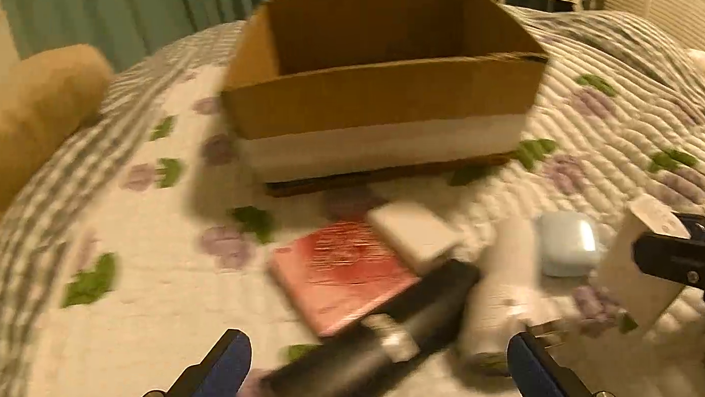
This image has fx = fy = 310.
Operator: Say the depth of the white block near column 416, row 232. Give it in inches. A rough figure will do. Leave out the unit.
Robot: 8
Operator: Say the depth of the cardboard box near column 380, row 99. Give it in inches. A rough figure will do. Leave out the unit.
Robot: 7
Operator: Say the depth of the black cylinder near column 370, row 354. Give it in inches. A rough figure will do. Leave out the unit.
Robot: 6
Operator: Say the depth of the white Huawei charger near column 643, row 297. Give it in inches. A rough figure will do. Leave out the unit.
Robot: 5
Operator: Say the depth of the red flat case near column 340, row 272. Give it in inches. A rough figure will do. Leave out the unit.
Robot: 7
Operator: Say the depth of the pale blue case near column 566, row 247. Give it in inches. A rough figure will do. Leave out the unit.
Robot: 7
